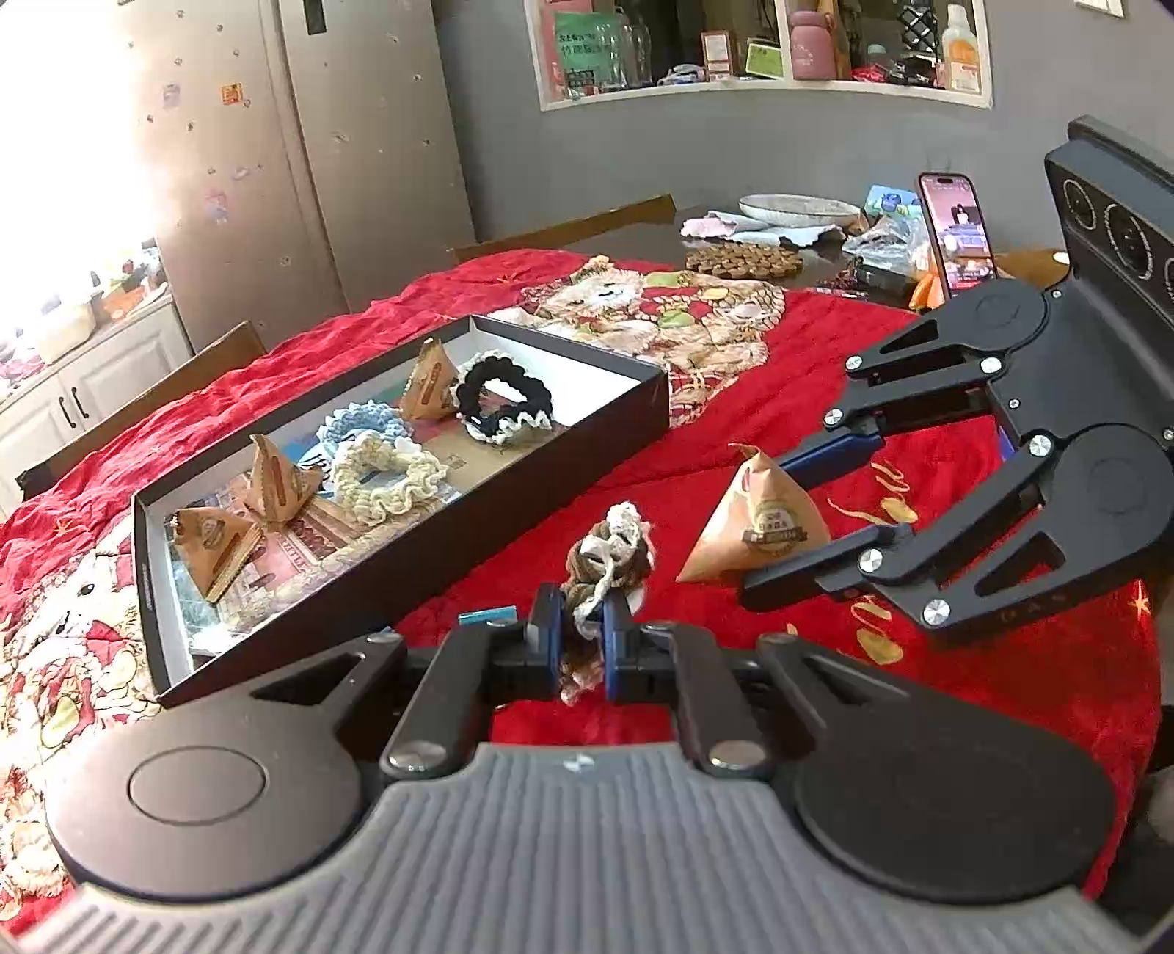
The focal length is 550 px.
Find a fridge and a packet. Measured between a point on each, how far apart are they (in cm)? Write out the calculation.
Fridge: pixel (295, 144), depth ~ 110.9 cm
Packet: pixel (425, 398), depth ~ 36.3 cm
Gap in the image plane ~ 102.9 cm
Depth gap = 110.9 - 36.3 = 74.6 cm
Total distance = sqrt(gap in the image plane**2 + depth gap**2) = sqrt(102.9**2 + 74.6**2) = 127.1 cm
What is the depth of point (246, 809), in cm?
4.1
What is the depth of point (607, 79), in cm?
110.3
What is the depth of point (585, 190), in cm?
129.2
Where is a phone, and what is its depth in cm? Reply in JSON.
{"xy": [963, 256], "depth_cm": 41.2}
